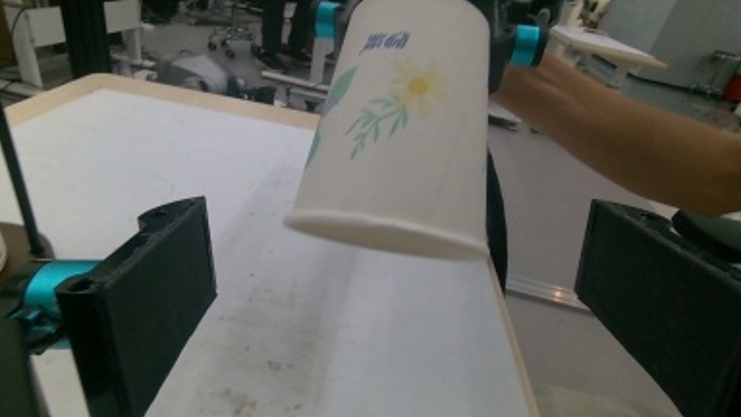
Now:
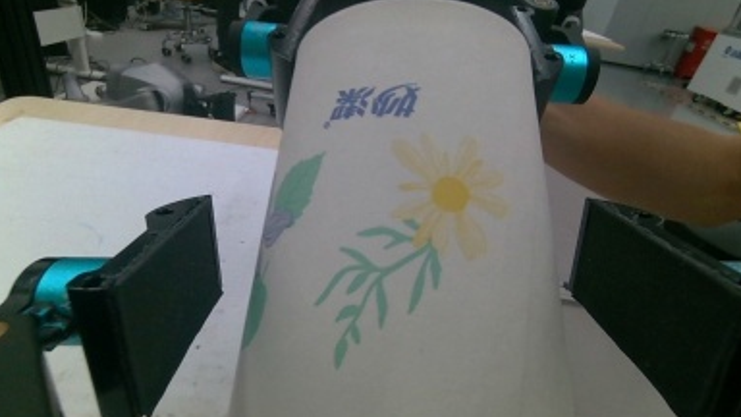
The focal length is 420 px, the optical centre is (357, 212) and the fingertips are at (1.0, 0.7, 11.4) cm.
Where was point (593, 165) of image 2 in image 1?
[599, 148]
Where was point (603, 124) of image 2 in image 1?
[608, 112]
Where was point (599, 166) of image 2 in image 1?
[605, 150]
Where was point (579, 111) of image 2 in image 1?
[584, 96]
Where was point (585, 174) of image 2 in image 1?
[591, 156]
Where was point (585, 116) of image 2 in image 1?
[592, 103]
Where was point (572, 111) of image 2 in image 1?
[576, 95]
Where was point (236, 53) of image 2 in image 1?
[312, 22]
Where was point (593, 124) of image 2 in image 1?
[599, 111]
